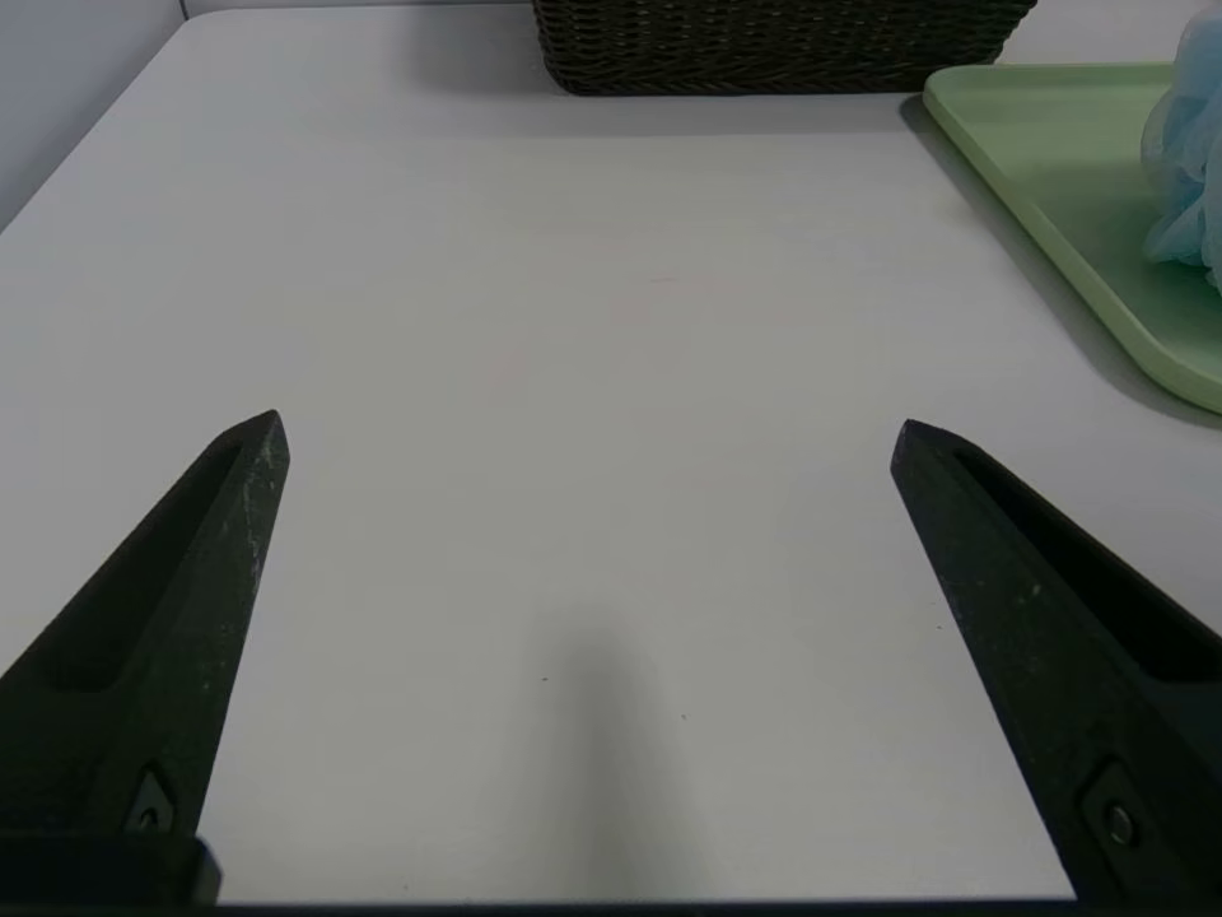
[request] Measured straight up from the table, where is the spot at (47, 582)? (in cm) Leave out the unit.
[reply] 0.0
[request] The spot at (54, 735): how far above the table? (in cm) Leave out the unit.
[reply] 10.9
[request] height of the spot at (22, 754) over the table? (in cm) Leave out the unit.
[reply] 10.9
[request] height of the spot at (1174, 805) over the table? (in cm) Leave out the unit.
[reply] 10.1
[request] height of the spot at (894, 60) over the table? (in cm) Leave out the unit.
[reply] 1.9
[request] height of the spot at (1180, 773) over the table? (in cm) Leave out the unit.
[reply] 10.4
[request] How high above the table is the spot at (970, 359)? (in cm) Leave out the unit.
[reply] 0.0
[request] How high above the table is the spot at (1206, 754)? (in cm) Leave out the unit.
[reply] 10.7
